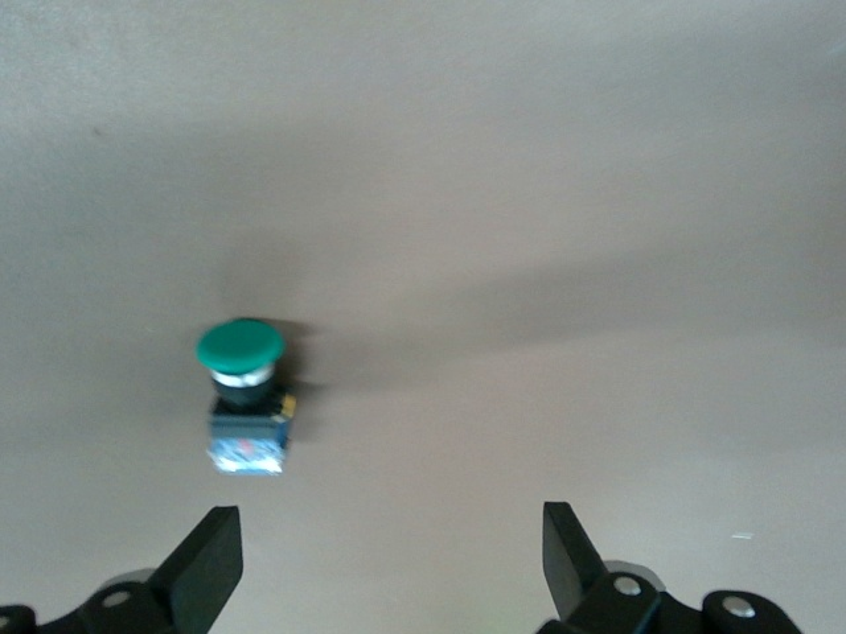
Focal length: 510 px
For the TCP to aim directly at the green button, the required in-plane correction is 78 millimeters to the left and 44 millimeters up.
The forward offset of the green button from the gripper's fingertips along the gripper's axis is 80 millimeters.
